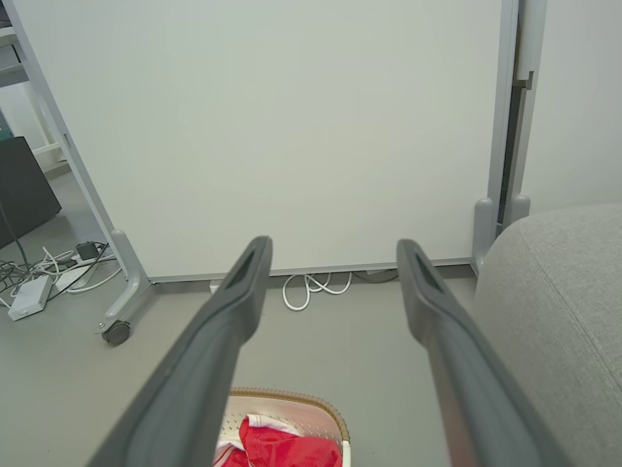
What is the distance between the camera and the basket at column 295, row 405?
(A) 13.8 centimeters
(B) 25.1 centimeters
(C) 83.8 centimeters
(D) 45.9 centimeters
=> D
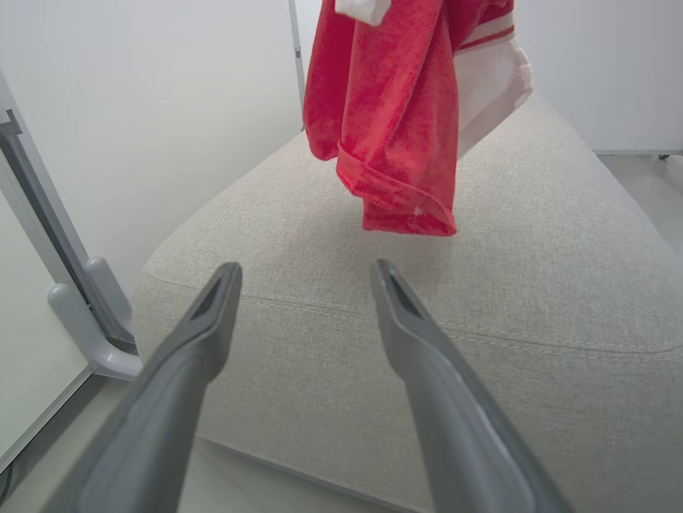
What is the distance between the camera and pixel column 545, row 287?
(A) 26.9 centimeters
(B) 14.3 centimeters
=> A
